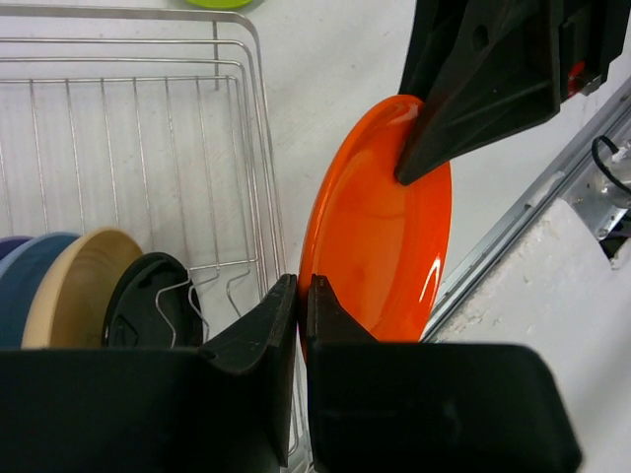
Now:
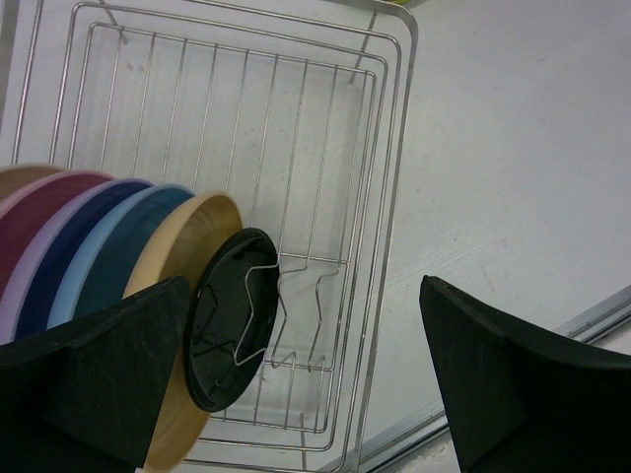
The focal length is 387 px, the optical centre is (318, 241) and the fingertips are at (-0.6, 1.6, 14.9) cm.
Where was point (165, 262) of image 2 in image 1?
[54, 312]
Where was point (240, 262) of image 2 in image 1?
[148, 288]
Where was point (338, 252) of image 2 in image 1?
[245, 252]
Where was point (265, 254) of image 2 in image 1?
[176, 273]
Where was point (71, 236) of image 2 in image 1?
out of view
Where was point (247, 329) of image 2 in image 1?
[173, 349]
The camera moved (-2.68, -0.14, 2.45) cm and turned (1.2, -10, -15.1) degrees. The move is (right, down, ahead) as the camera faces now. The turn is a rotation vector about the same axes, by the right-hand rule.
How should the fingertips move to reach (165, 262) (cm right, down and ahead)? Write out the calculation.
Match in image 1: (54, 312)
Lens distortion: small, but the parallax is too slight for a reliable depth
Depth ≈ 20.4 cm
Right of the camera = (x − centre x) × depth / focal length = (165 − 318) × 20.4 / 387 = -8.1 cm
Down from the camera = (y − centre y) × depth / focal length = (262 − 241) × 20.4 / 387 = 1.1 cm
Offset = (right, down, depth) − fingertips = (-8.1, 1.1, 20.4) − (-0.6, 1.6, 14.9) = (-7.5, -0.5, 5.5) cm
Is that point where the fingertips would close? no
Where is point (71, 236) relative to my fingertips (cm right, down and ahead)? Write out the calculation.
Match in image 1: out of view, so can't triangulate
Depth ≈ 20.8 cm
Right of the camera ≈ -13.5 cm
Down from the camera ≈ -0.3 cm
Offset = (right, down, depth) − fingertips = (-13.5, -0.3, 20.8) − (-0.6, 1.6, 14.9) = (-12.9, -1.9, 5.9) cm
Is that point where the fingertips would close? no
